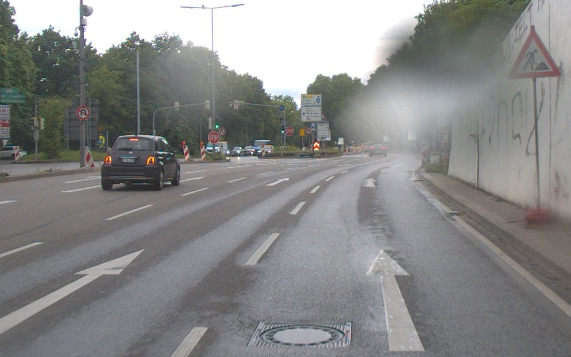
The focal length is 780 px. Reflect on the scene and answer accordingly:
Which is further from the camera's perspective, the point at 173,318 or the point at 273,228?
the point at 273,228

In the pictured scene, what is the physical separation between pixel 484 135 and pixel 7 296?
14381 mm

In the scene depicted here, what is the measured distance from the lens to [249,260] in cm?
969

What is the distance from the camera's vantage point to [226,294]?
25.4 feet

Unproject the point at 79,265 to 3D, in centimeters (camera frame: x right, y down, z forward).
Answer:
(-240, 96, 950)

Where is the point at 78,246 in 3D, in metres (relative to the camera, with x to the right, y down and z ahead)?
(-2.84, 0.88, 11.18)

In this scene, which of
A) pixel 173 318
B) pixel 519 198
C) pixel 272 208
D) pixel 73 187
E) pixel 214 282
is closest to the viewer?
pixel 173 318

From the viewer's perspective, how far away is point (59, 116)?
63.0 meters

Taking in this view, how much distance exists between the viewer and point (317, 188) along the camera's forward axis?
22.9m

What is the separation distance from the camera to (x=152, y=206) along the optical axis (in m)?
17.0

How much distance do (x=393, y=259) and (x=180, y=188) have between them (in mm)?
14078

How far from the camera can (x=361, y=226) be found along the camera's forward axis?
43.5 feet

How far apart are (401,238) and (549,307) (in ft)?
16.0

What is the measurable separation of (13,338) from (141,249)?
4.48m

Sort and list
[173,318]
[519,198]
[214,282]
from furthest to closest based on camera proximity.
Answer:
[519,198] > [214,282] > [173,318]

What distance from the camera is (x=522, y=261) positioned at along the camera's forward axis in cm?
946

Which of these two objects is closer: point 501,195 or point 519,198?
point 519,198

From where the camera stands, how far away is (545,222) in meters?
11.6

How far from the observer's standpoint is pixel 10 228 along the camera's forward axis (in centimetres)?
1313

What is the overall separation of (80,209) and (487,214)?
815 centimetres

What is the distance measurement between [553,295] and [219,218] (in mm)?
8212

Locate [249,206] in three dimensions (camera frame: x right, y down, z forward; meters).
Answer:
(-0.77, 0.58, 17.20)

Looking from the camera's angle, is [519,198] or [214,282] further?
[519,198]
